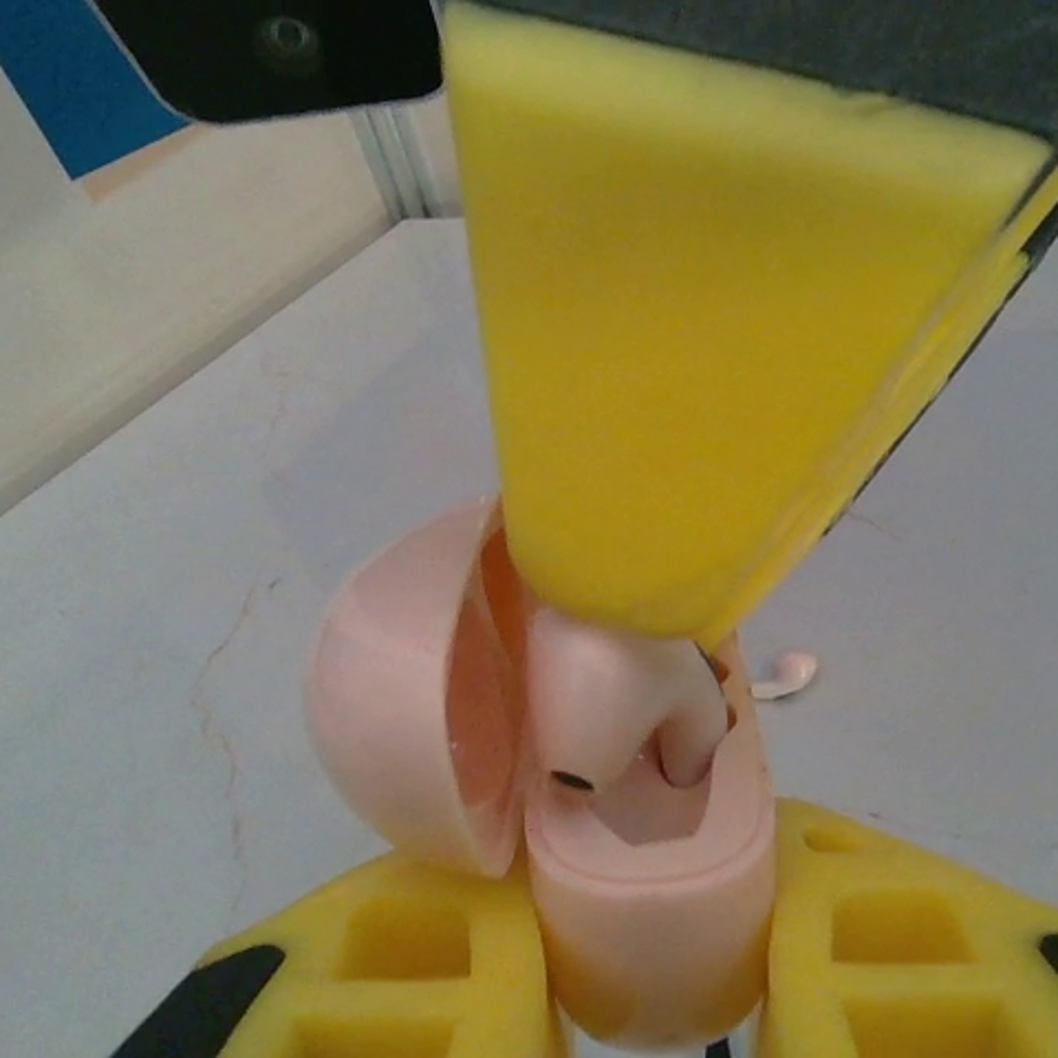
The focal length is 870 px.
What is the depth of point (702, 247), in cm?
4.9
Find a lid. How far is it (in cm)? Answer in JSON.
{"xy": [415, 699], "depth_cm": 6.2}
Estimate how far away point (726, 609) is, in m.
0.062
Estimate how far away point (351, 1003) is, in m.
0.057
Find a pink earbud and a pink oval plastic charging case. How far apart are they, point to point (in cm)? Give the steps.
Pink earbud: at (607, 688), depth ≈ 6.5 cm
Pink oval plastic charging case: at (651, 871), depth ≈ 6.2 cm
Difference across the image ≈ 1.3 cm
Depth difference = 6.5 - 6.2 = 0.3 cm
Straight-line distance = √(difference across the image² + depth difference²) = √(1.3² + 0.3²) = 1.3 cm
